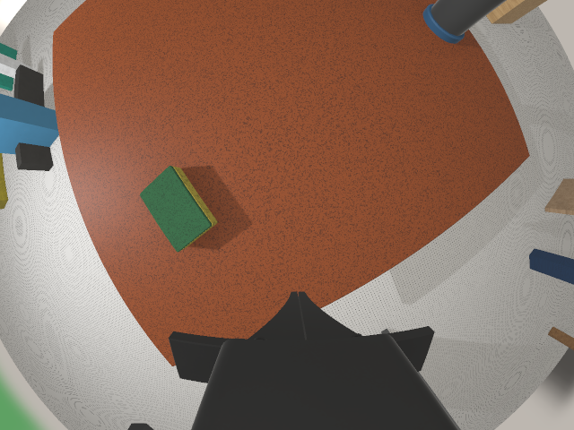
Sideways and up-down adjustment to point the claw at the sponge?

14cm to the left, then 5cm up

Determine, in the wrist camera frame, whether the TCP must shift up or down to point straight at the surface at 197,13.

up

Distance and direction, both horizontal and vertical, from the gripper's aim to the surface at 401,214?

16cm to the right, then 4cm up

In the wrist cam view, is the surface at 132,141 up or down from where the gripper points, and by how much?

15cm up

